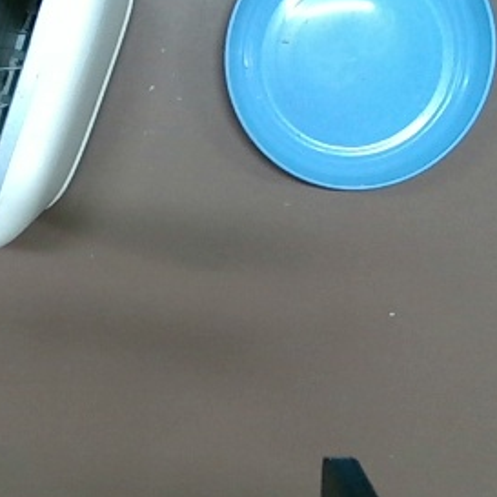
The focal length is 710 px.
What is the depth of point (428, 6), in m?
0.522
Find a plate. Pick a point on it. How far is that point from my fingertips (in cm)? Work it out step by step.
Where the fingertips would meet: at (116, 473), depth ≈ 16.4 cm
Plate: at (359, 60), depth ≈ 53.3 cm
Forward = object depth - fingertip depth = 53.3 - 16.4 = 36.9 cm
Right of the fingertips ≈ 16.1 cm
Down from the fingertips ≈ -17.2 cm
Straight-line distance = √(forward² + right² + down²) = √(36.9² + 16.1² + (-17.2)²) = 43.8 cm
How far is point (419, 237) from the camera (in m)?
0.568
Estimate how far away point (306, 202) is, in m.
0.564
